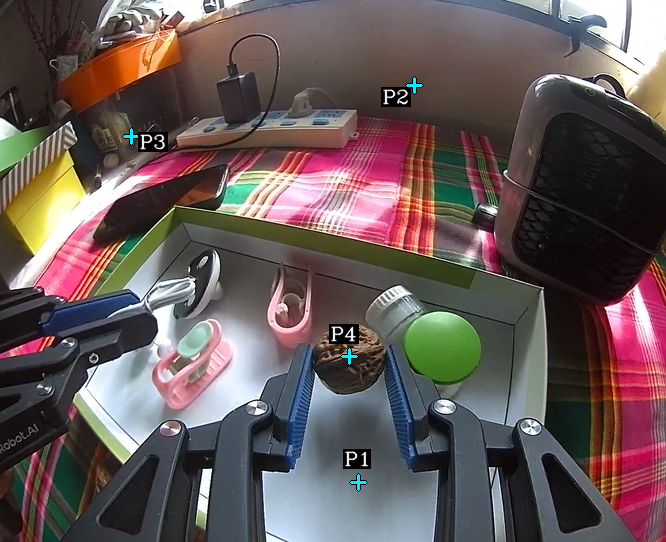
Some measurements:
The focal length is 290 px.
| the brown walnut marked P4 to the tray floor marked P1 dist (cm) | 5.9 |
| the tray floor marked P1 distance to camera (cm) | 10.0 |
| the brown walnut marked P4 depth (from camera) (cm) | 10.5 |
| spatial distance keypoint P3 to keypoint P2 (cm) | 48.6 |
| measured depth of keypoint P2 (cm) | 35.9 |
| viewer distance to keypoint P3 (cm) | 38.8 |
